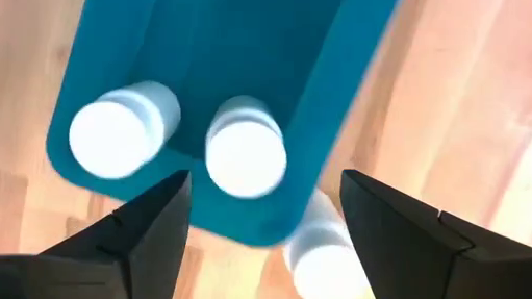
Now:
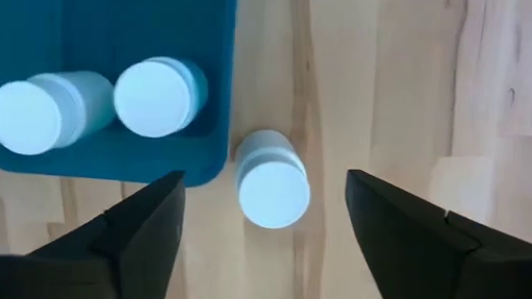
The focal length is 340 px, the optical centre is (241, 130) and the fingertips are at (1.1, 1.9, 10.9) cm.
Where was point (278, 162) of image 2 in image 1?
[336, 244]
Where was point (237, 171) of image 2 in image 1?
[292, 240]
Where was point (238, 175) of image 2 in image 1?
[292, 248]
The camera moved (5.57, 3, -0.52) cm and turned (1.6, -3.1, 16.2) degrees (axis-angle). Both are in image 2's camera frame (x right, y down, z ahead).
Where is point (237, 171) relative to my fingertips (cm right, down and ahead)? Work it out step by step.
In image 1: (292, 240)
Lens distortion: small
Corrected for the turn = (292, 240) rotated by (-1.6, 3.1, -16.2) degrees = (342, 230)
Parallax in x = 342 − 237 = 105 px
Pixels from centre = 342 − 241 = 101 px
Depth = (focal length × move right − pixels from centre × move ahead) ÷ parallax = (340 × 5.57 − 101 × (-0.52)) ÷ 105 = (1893.8 − (-52.52)) ÷ 105 = 1946.32 ÷ 105 = 18.5 cm
Right of the camera = (x − centre x) × depth ÷ focal length = (237 − 241) × 18.5 ÷ 340 = -0.2 cm
Down from the camera = (y − centre y) × depth ÷ focal length = (171 − 130) × 18.5 ÷ 340 = 2.2 cm
Offset = (right, down, depth) − fingertips = (-0.2, 2.2, 18.5) − (1.1, 1.9, 10.9) = (-1.3, 0.3, 7.6) cm
Is that point where the fingertips would close? no
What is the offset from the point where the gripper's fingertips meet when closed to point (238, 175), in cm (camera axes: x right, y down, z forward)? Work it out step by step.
In image 1: (292, 248)
Lens distortion: small
Corrected for the turn = (292, 248) rotated by (-1.6, 3.1, -16.2) degrees = (344, 238)
Parallax in x = 344 − 238 = 106 px
Pixels from centre = 344 − 241 = 103 px
Depth = (focal length × move right − pixels from centre × move ahead) ÷ parallax = (340 × 5.57 − 103 × (-0.52)) ÷ 106 = (1893.8 − (-53.56)) ÷ 106 = 1947.36 ÷ 106 = 18.4 cm
Right of the camera = (x − centre x) × depth ÷ focal length = (238 − 241) × 18.4 ÷ 340 = -0.2 cm
Down from the camera = (y − centre y) × depth ÷ focal length = (175 − 130) × 18.4 ÷ 340 = 2.4 cm
Offset = (right, down, depth) − fingertips = (-0.2, 2.4, 18.4) − (1.1, 1.9, 10.9) = (-1.3, 0.5, 7.5) cm
Is that point where the fingertips would close? no
